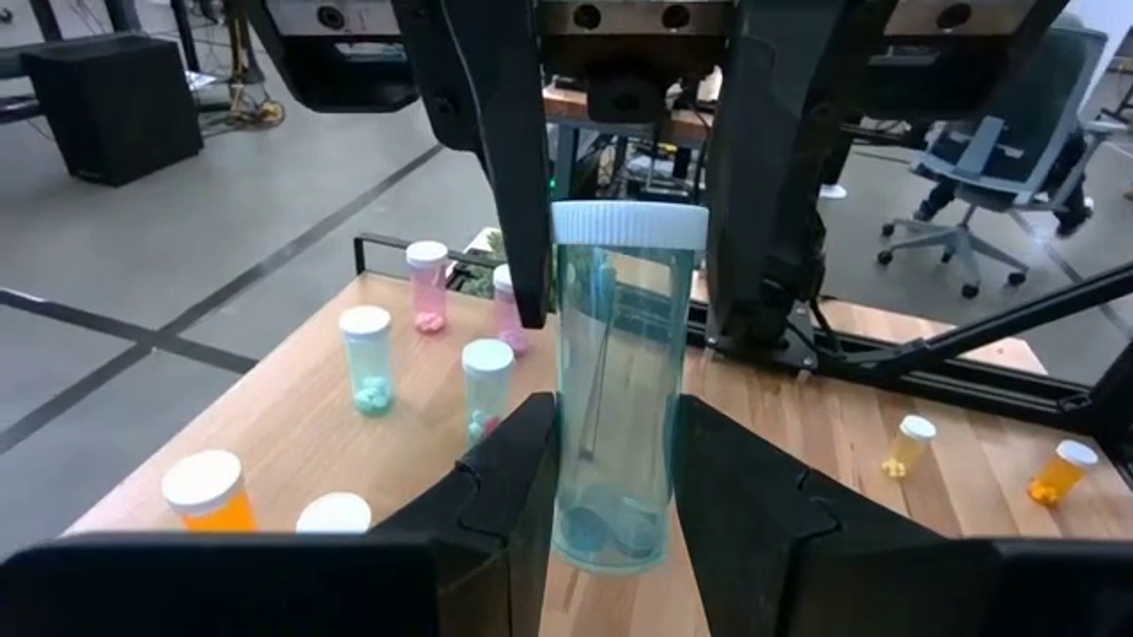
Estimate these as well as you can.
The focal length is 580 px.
A gripper closing on the green bottle at (616, 383) needs an opening of about 0.022m.
The green bottle at (616, 383) lies at roughly 0.098m from the camera.
Physically, the green bottle at (616, 383) is about 0.065m in length.
